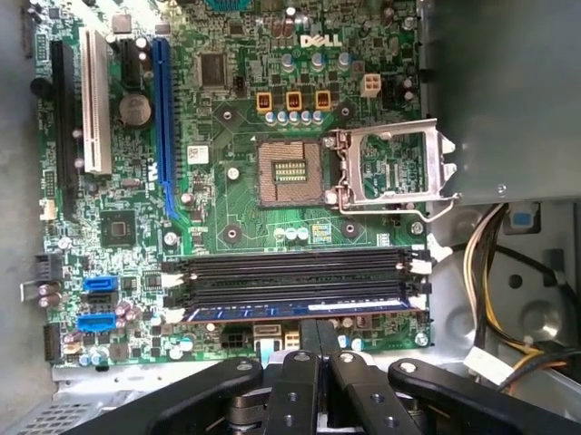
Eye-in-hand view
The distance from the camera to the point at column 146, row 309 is 228 mm.
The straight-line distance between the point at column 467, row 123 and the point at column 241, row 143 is 132 mm.
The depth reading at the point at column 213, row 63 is 226 mm.
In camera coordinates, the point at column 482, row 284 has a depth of 230 mm.
